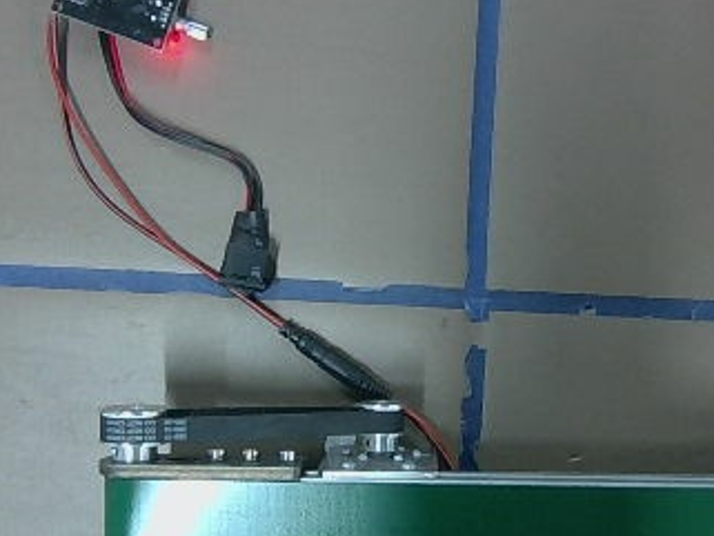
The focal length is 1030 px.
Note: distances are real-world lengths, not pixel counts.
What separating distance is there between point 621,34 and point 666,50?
0.072ft

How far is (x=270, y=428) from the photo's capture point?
42.9 cm

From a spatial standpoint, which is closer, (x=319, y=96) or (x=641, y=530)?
(x=641, y=530)

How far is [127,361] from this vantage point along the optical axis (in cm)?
48.9

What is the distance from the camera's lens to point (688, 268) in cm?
47.6

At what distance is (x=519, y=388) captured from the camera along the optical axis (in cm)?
47.9

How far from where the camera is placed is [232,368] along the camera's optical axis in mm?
486

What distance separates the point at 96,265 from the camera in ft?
1.606

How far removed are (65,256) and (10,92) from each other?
0.078 metres

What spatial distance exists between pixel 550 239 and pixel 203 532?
204 mm

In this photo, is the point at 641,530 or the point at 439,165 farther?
the point at 439,165

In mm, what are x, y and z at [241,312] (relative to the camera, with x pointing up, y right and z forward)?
(-21, -53, 486)

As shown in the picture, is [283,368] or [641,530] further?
[283,368]

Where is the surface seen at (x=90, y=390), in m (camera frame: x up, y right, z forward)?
(-0.057, -0.124, 0.490)

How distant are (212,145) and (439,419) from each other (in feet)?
0.538

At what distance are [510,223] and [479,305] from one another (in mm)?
41

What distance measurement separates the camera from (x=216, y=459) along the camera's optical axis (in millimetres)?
420

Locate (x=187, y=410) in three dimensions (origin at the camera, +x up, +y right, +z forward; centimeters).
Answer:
(-6.1, -7.1, 44.2)

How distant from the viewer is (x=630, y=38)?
477mm

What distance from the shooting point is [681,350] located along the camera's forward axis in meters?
0.476

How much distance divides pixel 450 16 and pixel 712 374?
0.207 metres
